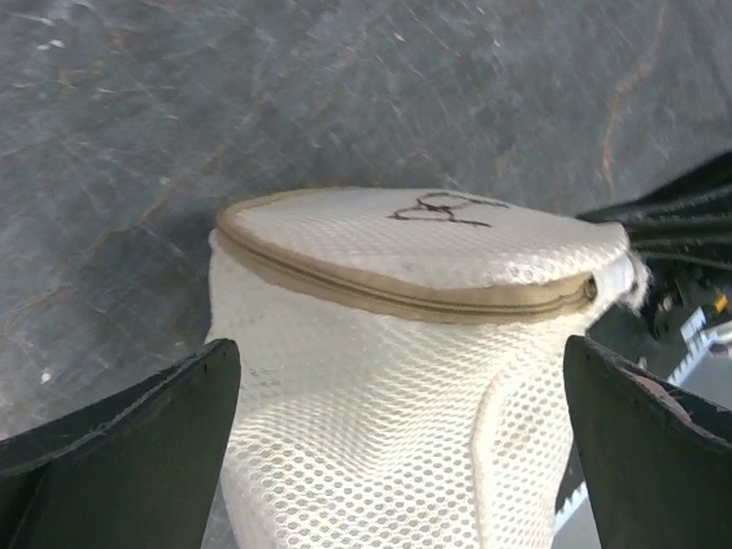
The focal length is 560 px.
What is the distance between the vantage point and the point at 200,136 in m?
0.294

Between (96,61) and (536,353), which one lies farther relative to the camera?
(96,61)

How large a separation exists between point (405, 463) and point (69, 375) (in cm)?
16.8

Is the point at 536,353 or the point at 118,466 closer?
the point at 118,466

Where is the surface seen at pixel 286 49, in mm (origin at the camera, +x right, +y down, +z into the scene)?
(-44, -125, 315)

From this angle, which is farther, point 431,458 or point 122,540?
point 431,458

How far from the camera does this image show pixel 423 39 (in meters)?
0.356

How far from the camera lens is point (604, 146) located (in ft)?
1.426

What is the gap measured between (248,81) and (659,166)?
35.7 centimetres

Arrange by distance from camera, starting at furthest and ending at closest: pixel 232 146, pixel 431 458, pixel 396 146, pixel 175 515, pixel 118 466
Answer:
pixel 396 146, pixel 232 146, pixel 431 458, pixel 175 515, pixel 118 466

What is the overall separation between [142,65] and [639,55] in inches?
15.35

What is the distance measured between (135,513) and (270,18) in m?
0.282

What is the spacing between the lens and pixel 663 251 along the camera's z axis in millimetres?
210

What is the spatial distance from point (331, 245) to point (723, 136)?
50.3 cm

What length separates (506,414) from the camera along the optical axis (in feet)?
0.658

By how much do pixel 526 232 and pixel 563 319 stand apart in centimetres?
3.2

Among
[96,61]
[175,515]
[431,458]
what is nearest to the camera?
[175,515]

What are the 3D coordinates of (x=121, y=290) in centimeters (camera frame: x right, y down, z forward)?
(-11.7, 0.8, 27.7)

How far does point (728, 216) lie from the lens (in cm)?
19.2

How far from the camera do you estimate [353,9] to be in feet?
1.094

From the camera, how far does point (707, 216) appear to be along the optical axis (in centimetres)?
19.8

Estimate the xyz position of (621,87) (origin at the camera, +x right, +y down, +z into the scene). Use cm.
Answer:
(20.9, -15.3, 44.5)

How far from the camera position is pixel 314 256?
0.584 feet
